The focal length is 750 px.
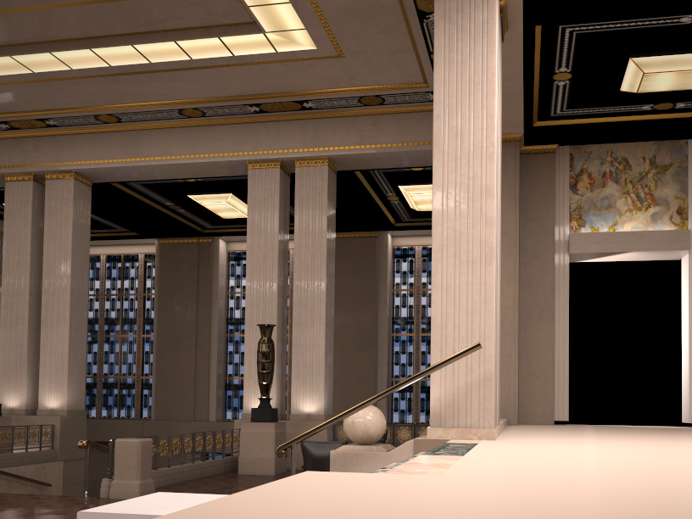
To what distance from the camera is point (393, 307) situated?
882 inches

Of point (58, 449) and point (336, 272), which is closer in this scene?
point (58, 449)

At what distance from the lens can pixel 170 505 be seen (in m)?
3.80

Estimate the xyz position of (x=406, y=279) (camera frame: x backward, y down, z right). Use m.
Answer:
(-22.48, 0.60, 1.82)

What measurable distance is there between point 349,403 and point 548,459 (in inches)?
652

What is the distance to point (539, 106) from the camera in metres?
13.3

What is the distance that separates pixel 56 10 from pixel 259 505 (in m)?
11.7

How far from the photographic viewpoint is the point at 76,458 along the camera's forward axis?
16.3 meters

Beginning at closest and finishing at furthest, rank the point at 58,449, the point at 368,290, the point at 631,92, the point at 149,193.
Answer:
1. the point at 631,92
2. the point at 58,449
3. the point at 149,193
4. the point at 368,290

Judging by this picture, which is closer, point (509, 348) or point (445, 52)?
point (445, 52)

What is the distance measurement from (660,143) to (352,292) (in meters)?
10.1

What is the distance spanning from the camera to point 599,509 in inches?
107

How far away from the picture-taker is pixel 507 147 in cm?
1424

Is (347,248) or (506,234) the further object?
(347,248)

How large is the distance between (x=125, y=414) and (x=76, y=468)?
7591 mm

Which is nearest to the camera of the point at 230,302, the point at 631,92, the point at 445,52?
the point at 445,52

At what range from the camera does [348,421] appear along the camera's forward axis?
8.41 m

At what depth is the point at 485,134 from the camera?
8.46 metres

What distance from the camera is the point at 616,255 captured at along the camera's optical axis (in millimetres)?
14336

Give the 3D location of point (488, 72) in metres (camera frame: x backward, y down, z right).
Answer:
(-8.58, -2.04, 1.58)

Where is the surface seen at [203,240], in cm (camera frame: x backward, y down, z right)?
(-2356, -56, -437)

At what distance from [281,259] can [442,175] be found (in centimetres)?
787

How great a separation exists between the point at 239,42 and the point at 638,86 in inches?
256
